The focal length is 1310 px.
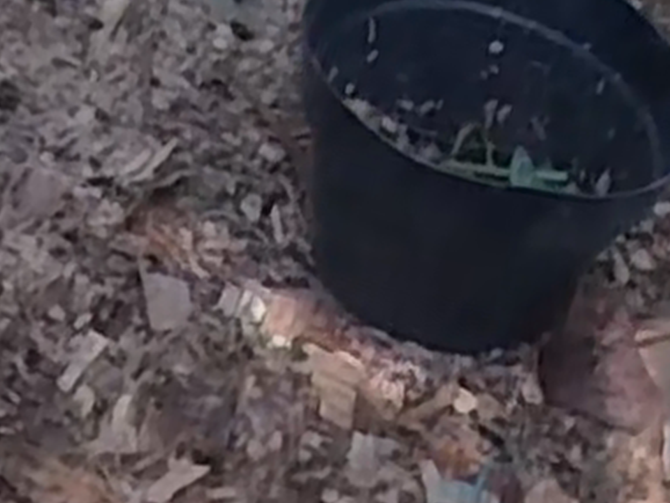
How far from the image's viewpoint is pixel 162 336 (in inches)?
26.16

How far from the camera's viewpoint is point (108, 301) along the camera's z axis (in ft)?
2.140

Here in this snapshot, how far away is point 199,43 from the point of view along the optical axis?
3.117 feet

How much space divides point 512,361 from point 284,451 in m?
0.172

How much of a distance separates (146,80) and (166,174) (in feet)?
0.430

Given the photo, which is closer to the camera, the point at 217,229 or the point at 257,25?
the point at 217,229

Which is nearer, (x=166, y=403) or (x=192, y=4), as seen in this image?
(x=166, y=403)

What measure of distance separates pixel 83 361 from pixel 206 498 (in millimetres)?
85

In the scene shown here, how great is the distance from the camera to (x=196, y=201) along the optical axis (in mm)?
772

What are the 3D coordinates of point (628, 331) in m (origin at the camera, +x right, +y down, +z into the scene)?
(0.166, 0.046, 0.731)

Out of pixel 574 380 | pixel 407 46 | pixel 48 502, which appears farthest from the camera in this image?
pixel 407 46

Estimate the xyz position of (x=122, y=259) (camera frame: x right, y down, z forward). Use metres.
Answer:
(-0.108, 0.003, 0.690)

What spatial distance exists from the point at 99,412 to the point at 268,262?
0.170 m

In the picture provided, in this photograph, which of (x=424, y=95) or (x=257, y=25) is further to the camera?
(x=257, y=25)

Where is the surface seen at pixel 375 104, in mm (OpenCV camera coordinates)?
(25, -90, 800)

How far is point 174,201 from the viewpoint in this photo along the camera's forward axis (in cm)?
76.3

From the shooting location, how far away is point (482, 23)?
2.598 feet

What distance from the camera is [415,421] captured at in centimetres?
66.9

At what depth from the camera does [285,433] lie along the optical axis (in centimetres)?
63.6

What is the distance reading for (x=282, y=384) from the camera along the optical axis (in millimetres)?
648

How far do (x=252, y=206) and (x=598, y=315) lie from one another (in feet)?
0.716

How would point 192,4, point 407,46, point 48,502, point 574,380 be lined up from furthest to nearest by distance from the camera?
point 192,4 > point 407,46 > point 574,380 > point 48,502

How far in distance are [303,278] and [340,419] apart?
0.433ft
